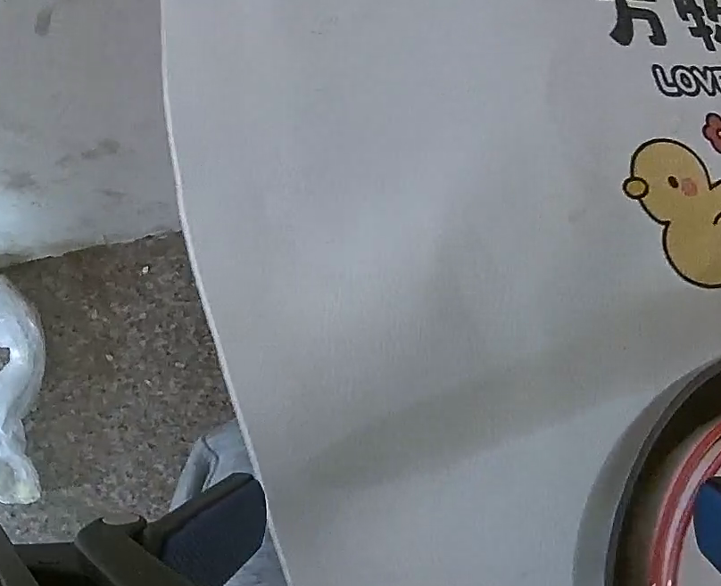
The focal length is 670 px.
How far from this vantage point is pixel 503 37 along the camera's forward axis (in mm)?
230

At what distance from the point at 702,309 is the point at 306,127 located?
0.150m

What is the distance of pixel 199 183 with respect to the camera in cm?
19.6

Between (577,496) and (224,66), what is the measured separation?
0.177 m

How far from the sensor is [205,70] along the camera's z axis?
20.6cm

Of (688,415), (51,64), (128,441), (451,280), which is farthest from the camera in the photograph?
(128,441)

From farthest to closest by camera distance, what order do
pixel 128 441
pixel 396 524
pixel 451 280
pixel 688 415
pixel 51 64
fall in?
1. pixel 128 441
2. pixel 51 64
3. pixel 451 280
4. pixel 396 524
5. pixel 688 415

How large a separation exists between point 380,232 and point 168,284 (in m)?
0.669

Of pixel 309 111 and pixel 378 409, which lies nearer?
pixel 378 409

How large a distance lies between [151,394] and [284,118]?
0.647 metres

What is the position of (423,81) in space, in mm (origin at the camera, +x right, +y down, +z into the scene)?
(20, -72, 218)

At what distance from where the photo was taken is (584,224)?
0.705ft

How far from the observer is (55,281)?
0.795m

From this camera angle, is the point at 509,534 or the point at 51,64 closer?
the point at 509,534

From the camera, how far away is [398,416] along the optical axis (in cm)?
18.6

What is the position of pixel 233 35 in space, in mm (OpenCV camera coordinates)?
(-45, -86, 211)

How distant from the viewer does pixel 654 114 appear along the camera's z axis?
234mm

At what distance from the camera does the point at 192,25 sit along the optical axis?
21.0 cm

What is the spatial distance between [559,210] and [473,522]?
0.105 meters

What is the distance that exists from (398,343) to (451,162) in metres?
0.062

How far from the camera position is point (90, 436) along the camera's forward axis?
75.6 cm

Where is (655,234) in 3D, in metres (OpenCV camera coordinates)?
(0.103, -0.022, 0.220)
